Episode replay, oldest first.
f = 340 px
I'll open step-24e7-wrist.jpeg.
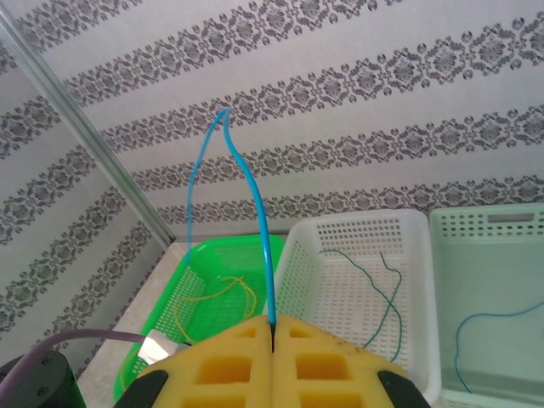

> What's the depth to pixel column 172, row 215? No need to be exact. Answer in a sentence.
That's 40 inches.
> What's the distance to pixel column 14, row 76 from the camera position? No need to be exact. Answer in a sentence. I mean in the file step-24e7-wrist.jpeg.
The camera is 29 inches from pixel column 14, row 76.
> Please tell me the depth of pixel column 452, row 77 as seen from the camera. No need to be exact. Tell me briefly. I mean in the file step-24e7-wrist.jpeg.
Around 20 inches.
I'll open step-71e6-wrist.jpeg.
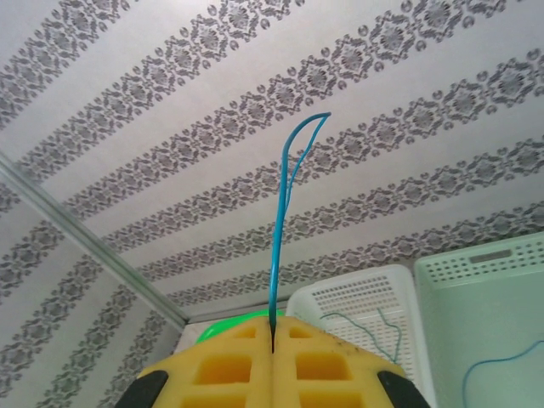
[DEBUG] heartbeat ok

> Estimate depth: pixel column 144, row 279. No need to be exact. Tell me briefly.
Estimated at 40 inches.
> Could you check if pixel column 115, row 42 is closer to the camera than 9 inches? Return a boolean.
False
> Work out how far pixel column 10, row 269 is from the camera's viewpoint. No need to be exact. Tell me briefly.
30 inches from the camera.
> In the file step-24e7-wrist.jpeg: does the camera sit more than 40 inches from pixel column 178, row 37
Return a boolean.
False
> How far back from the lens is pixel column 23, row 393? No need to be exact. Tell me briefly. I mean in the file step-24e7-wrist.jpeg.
Estimated at 9 inches.
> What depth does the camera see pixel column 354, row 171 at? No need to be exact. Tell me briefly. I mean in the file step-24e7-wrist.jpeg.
27 inches or so.
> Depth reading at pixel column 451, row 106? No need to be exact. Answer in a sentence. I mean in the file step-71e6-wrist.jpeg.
Pixel column 451, row 106 sits about 20 inches away.
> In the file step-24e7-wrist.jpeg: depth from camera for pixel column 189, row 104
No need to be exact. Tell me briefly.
Roughly 28 inches from the viewpoint.
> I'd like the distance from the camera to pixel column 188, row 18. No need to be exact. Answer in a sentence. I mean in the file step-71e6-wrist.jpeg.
Pixel column 188, row 18 sits about 20 inches away.
